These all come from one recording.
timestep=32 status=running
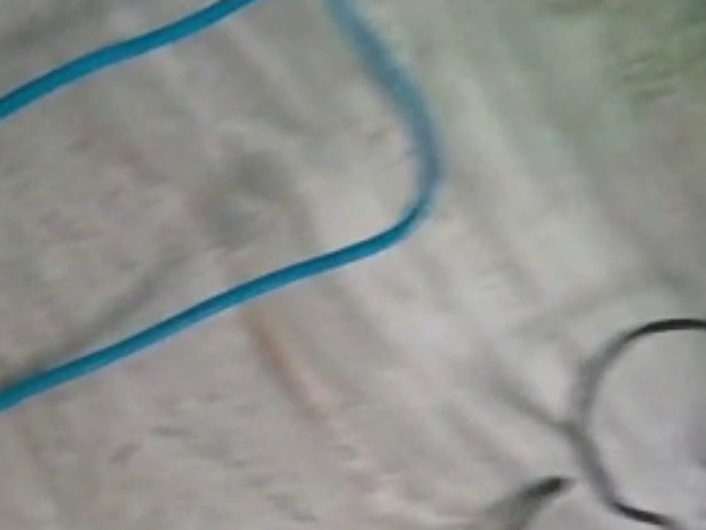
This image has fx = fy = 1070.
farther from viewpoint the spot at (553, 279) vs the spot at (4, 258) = The spot at (553, 279).
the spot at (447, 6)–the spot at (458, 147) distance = 2cm.
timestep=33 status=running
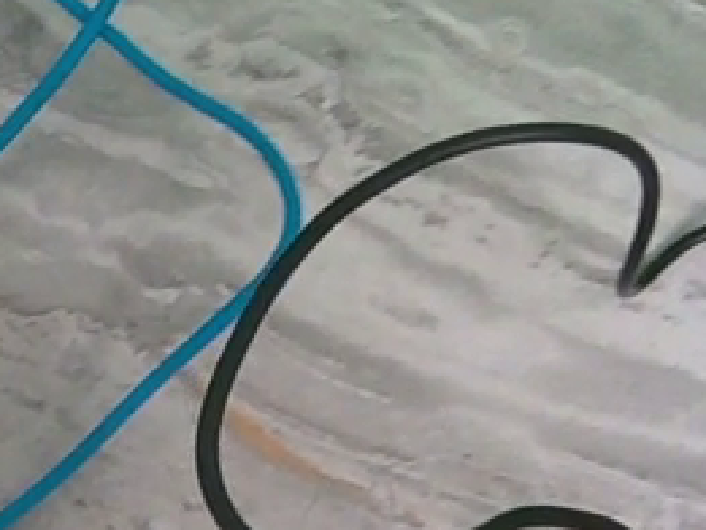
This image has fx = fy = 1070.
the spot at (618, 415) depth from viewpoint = 14cm.
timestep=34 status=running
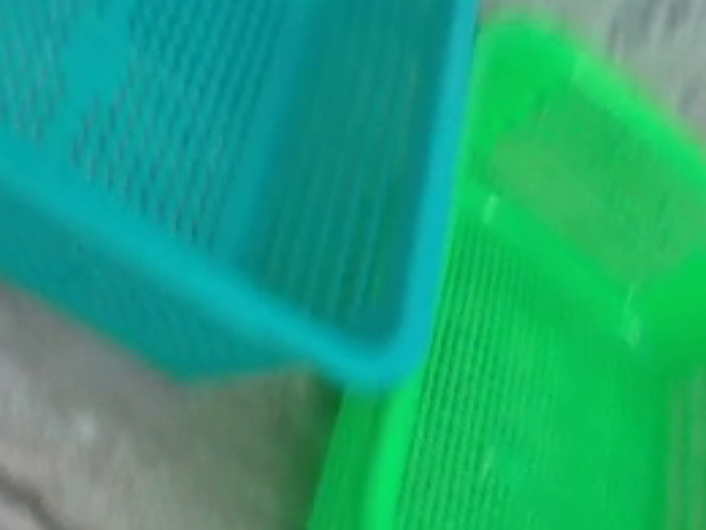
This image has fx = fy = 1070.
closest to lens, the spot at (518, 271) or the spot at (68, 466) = The spot at (68, 466).
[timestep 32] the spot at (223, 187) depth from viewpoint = 13cm.
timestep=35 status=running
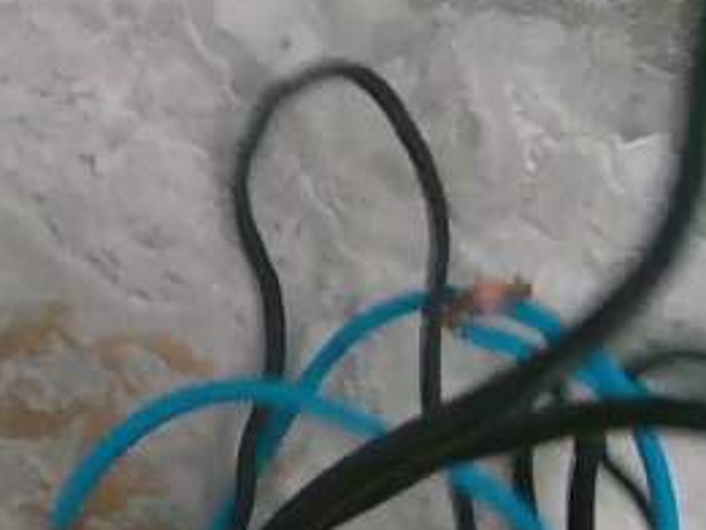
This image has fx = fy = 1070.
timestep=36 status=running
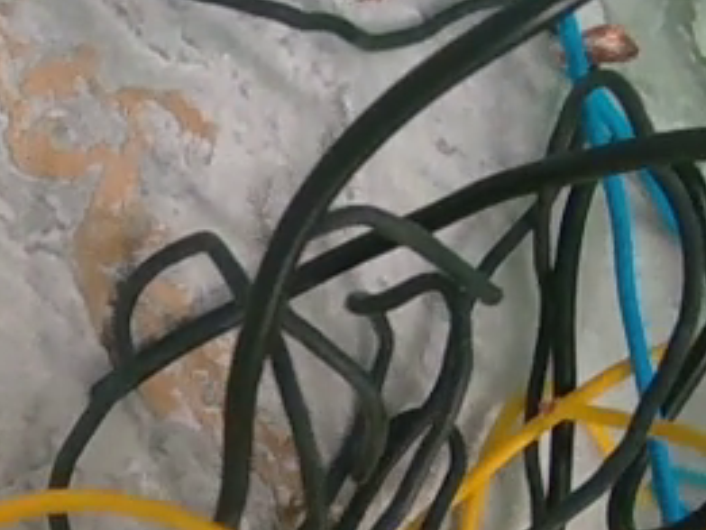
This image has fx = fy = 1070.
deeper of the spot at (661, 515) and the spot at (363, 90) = The spot at (661, 515).
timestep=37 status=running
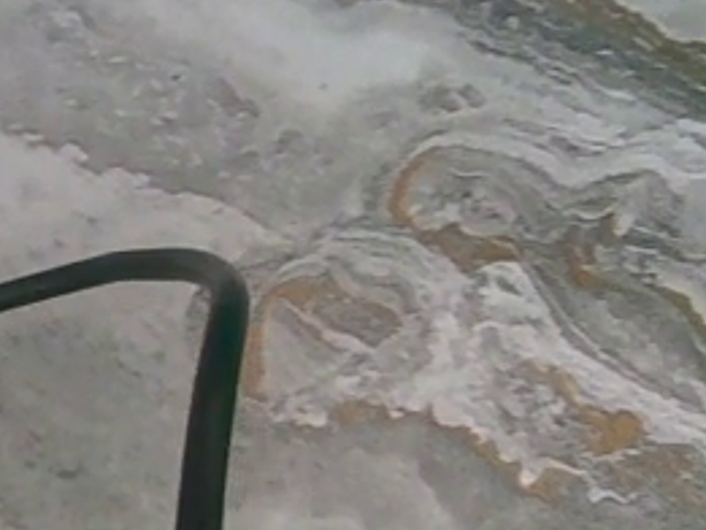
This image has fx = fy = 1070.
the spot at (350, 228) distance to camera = 13cm.
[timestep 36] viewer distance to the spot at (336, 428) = 12cm.
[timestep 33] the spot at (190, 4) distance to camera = 13cm.
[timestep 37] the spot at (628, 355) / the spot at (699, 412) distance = 1cm.
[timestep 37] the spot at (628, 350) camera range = 13cm.
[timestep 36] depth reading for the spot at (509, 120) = 13cm.
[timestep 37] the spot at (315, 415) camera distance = 12cm.
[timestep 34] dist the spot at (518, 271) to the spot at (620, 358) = 8cm.
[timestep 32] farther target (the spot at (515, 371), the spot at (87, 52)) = The spot at (515, 371).
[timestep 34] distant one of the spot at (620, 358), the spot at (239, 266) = The spot at (620, 358).
